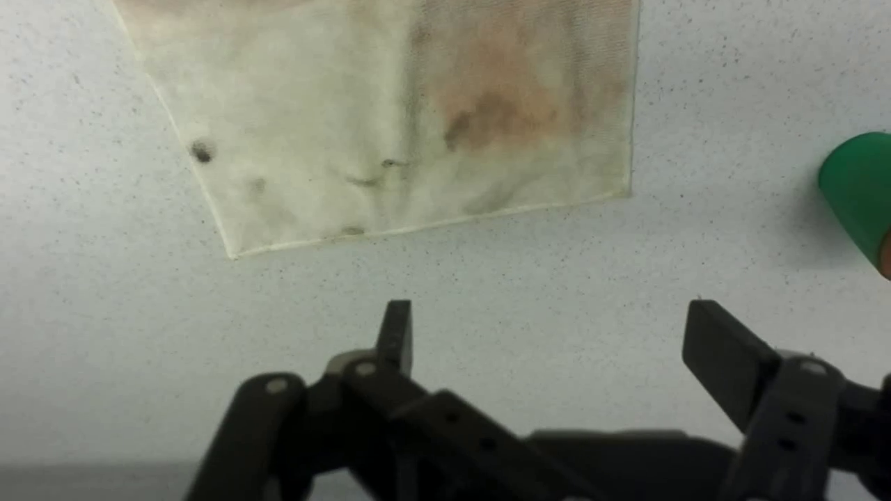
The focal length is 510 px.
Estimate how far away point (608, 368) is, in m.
0.47
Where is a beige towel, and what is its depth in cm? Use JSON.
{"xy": [379, 115], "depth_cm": 31.7}
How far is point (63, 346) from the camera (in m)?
0.43
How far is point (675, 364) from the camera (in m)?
0.47
